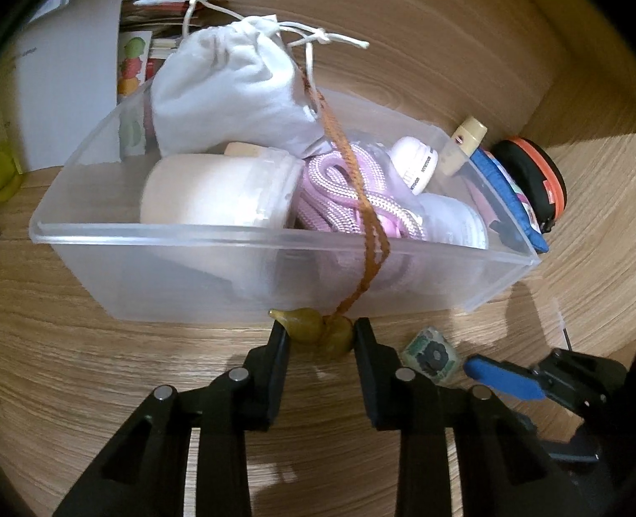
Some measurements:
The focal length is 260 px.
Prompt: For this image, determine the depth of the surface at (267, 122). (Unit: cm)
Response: 11.6 cm

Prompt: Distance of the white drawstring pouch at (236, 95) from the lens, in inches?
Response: 3.9 in

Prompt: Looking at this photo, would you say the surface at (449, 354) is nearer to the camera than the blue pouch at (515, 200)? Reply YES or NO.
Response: YES

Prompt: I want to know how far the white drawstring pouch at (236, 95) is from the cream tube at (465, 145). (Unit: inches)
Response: 13.1 in

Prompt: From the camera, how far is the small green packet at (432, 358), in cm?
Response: 13.6 cm

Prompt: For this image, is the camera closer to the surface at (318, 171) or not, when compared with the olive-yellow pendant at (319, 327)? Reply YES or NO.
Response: NO

